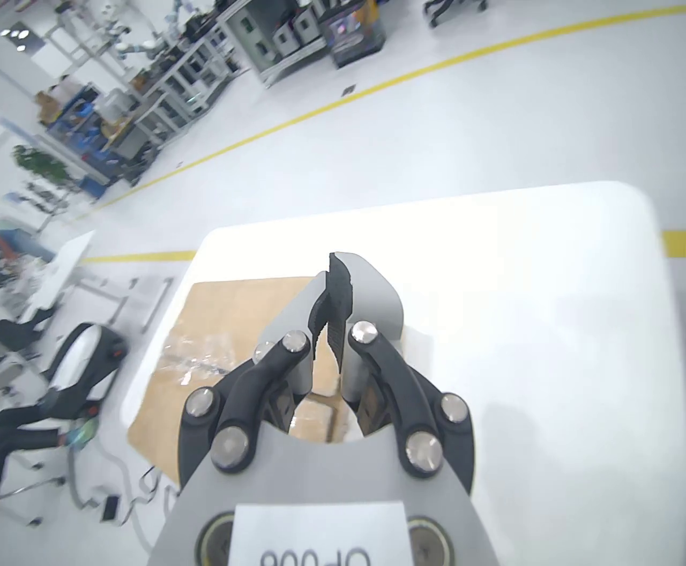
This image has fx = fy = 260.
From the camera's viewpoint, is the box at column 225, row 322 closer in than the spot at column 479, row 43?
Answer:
yes
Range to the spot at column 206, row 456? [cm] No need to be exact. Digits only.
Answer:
6
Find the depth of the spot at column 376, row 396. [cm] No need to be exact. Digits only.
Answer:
8
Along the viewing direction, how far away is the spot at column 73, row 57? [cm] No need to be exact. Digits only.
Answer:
342
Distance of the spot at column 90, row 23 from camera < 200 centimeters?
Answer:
no
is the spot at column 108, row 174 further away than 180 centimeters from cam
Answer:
yes
